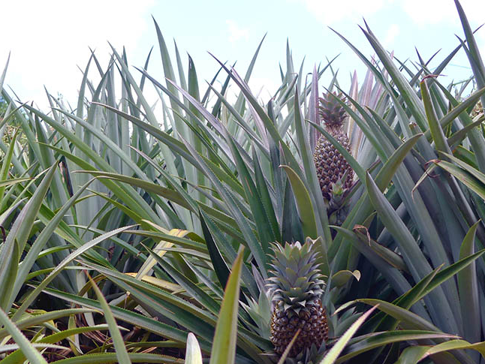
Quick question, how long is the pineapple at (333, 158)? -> About 30 centimeters.
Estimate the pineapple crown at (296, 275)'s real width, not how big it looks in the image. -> About 12 centimeters.
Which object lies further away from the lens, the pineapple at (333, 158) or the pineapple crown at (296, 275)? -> The pineapple.
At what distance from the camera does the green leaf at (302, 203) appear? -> About 130 centimeters.
